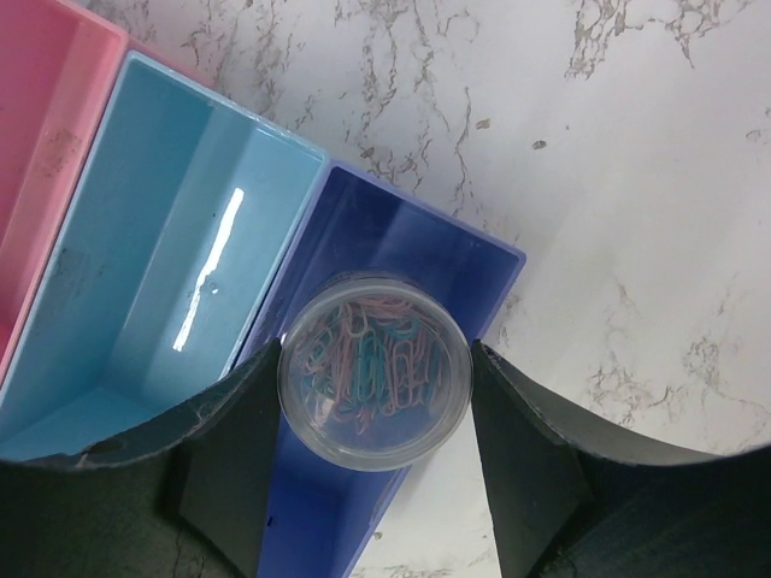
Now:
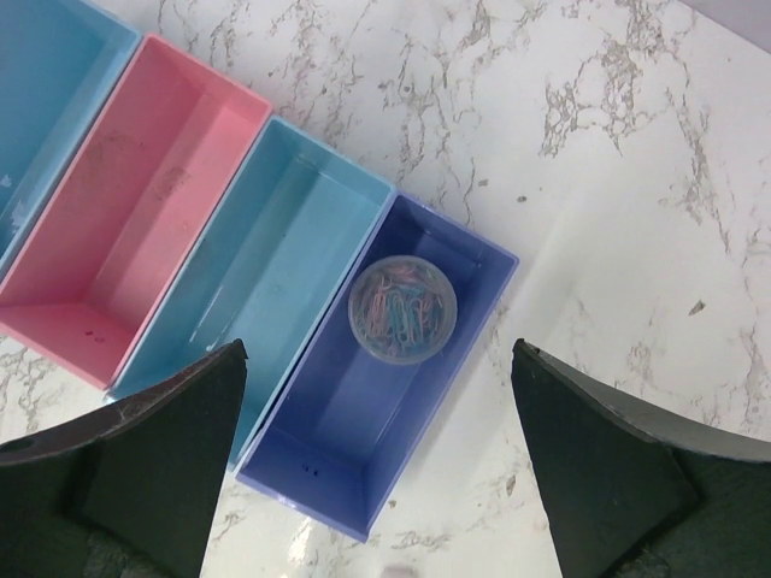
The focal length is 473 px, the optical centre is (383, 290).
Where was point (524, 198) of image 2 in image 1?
[543, 142]
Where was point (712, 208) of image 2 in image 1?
out of view
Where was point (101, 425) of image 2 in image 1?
on the gripper
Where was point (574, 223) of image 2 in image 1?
[615, 175]
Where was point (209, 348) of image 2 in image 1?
[140, 357]
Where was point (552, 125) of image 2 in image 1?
[586, 28]
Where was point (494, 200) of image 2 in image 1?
[499, 148]
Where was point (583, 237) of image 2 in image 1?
[629, 195]
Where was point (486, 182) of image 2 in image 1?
[487, 123]
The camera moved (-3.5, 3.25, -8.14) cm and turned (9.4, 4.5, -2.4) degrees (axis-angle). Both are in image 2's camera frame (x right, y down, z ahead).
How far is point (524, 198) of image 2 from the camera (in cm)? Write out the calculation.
Match in image 1: (543, 142)
Lens distortion: small
With the camera's turn undone = (543, 142) rotated by (-9.4, -4.5, 2.4) degrees = (502, 232)
Parallax in y = 232 - 198 = 34 px
Pixels from centre = 232 - 290 = -58 px
Depth = (focal length * move down - pixels from centre * move ahead) / parallax = (473 * 3.25 - (-58) * (-8.14)) / 34 = (1537.25 - 472.12) / 34 = 1065.13 / 34 = 31.3 cm
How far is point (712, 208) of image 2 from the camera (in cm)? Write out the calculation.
Match in image 1: out of view, so can't triangulate
Depth by eye: about 31.9 cm
